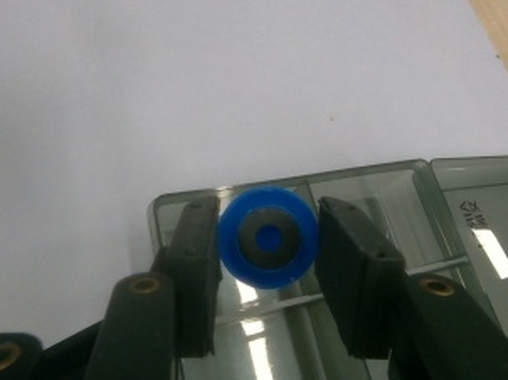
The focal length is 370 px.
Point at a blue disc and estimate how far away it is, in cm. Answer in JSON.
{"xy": [268, 197], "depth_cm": 8.5}
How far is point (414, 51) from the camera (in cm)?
26.4
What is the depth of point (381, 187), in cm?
19.1
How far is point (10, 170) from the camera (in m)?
0.173
